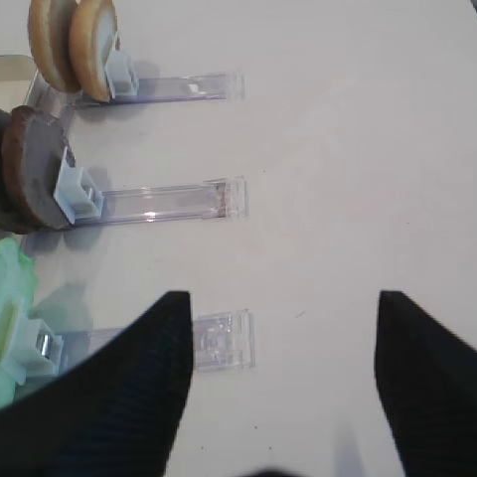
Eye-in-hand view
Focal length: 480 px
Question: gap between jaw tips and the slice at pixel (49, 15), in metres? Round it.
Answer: 0.32 meters

